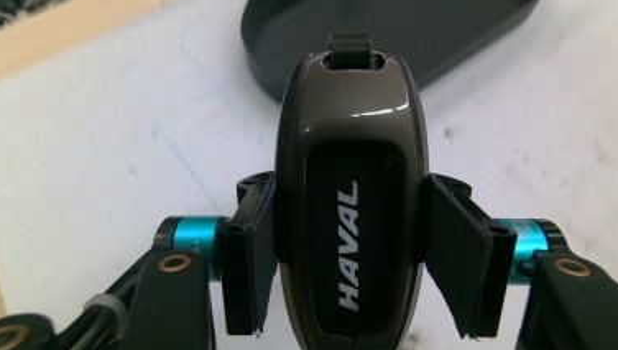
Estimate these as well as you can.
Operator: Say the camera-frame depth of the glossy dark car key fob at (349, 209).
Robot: ~86 mm
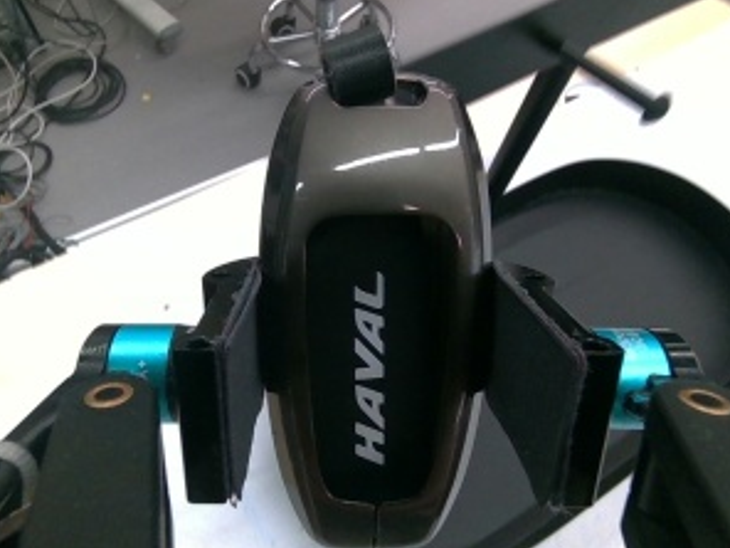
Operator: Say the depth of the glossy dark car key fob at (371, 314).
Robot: ~86 mm
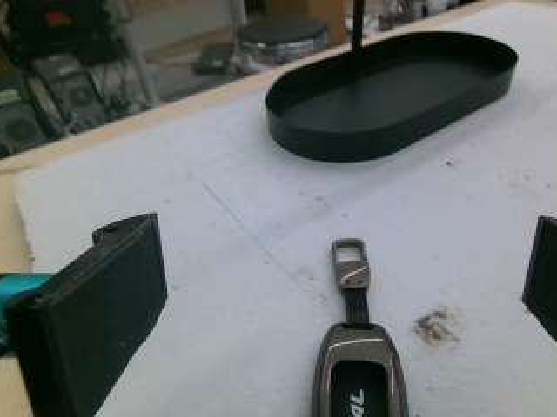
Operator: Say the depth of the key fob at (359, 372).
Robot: ~169 mm
